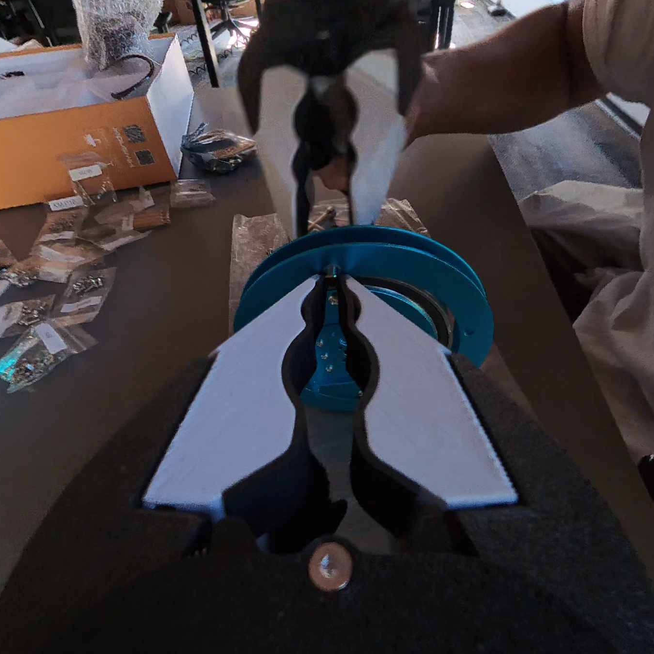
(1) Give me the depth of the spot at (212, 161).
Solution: Roughly 17.0 inches from the viewpoint.
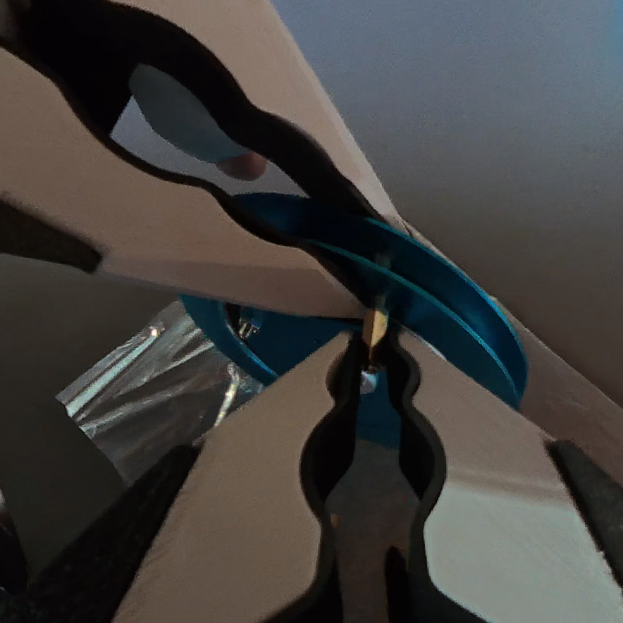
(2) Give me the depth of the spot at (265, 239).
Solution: Roughly 5.2 inches from the viewpoint.
